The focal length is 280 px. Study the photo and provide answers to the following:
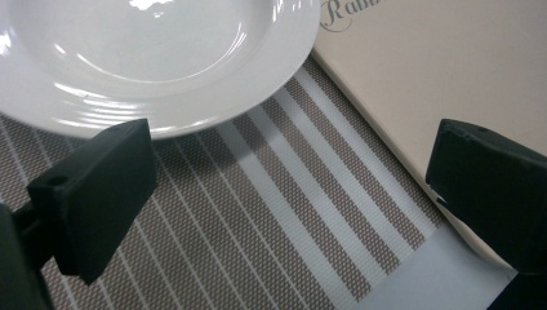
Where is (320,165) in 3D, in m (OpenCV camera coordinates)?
(0.029, 0.007, 0.174)

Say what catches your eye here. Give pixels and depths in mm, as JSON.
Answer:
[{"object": "glossy white ceramic plate", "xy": [155, 58], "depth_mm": 181}]

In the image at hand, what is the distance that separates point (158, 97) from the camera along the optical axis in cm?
14.9

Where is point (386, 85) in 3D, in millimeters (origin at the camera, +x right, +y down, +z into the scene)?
(82, -50, 202)

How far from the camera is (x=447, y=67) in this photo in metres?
0.22

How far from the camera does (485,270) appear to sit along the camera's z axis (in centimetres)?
16.2

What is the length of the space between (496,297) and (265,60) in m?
0.19

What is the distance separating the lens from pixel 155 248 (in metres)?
0.14

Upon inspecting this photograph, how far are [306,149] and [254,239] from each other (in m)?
0.06

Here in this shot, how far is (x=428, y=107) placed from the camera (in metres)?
0.20

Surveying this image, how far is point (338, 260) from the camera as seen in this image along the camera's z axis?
0.15m

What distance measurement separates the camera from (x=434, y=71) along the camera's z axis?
0.701ft

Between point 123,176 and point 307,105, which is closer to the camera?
point 123,176

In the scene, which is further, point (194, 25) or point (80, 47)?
point (194, 25)

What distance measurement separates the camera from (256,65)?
16.2 centimetres

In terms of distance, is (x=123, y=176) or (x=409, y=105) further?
(x=409, y=105)

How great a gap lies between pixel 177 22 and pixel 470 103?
8.69 inches

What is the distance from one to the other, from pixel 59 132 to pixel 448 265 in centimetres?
21.3
